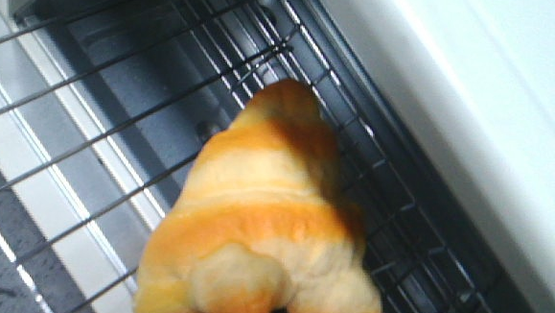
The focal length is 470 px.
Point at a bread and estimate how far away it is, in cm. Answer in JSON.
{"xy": [260, 236], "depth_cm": 11.0}
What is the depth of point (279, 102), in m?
0.133
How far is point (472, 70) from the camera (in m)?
0.068
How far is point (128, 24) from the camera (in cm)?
23.4
